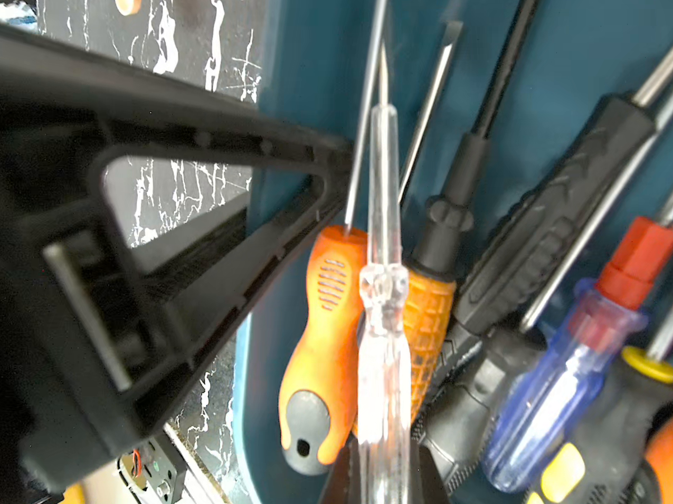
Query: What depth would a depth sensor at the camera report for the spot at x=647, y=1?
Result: Around 83 mm
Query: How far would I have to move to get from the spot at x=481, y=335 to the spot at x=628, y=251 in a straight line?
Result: Around 49 mm
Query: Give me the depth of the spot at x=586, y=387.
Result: Around 96 mm
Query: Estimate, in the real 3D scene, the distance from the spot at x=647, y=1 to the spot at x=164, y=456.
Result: Around 436 mm
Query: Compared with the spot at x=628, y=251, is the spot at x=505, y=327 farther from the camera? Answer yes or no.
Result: Yes
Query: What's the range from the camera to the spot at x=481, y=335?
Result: Around 114 mm
